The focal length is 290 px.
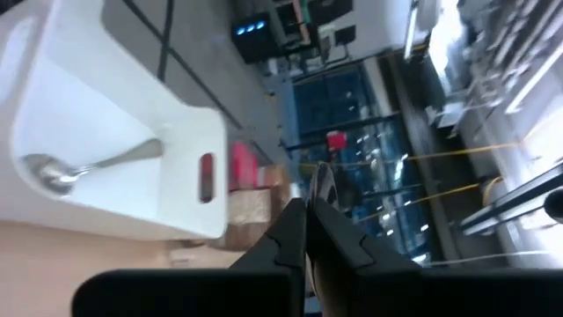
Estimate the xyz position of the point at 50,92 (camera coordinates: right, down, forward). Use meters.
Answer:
(-0.176, -0.052, 0.213)

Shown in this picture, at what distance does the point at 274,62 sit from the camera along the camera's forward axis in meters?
4.70

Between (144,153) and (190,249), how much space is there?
0.13m

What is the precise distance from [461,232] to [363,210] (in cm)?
138.5

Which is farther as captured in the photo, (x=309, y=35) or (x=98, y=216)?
(x=309, y=35)

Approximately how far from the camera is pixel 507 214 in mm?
2735

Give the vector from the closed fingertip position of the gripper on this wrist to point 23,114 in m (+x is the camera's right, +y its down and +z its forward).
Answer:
(-0.122, -0.039, 0.012)

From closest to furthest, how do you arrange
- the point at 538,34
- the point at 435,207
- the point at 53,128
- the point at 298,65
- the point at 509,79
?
the point at 53,128, the point at 538,34, the point at 509,79, the point at 435,207, the point at 298,65

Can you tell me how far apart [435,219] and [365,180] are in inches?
45.43

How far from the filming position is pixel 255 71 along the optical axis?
4.12 meters

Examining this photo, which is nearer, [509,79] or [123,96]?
[123,96]

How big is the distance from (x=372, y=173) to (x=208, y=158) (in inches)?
180.82

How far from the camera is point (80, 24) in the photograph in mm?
197

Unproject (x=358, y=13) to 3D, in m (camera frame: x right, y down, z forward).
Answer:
(1.101, -2.160, 4.139)

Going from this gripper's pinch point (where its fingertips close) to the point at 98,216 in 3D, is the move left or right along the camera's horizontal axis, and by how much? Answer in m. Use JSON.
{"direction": "left", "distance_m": 0.121}

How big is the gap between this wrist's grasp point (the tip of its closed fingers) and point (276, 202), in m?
0.23

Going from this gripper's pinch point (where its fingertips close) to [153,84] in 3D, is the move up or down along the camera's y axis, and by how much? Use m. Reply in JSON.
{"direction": "up", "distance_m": 0.090}

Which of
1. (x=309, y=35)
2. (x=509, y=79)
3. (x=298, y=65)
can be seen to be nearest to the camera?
(x=509, y=79)

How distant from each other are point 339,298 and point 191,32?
109.47 inches

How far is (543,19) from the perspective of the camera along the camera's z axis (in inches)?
93.79

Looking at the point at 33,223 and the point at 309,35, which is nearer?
the point at 33,223

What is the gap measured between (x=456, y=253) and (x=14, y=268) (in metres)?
4.81

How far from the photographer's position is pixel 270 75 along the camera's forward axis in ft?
15.29

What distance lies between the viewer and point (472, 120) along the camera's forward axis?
158.83 inches

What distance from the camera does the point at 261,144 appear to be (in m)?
3.74

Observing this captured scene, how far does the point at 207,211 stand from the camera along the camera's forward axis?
0.29 meters

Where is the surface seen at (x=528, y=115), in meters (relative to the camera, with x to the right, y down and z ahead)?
(2.565, -0.477, 2.945)
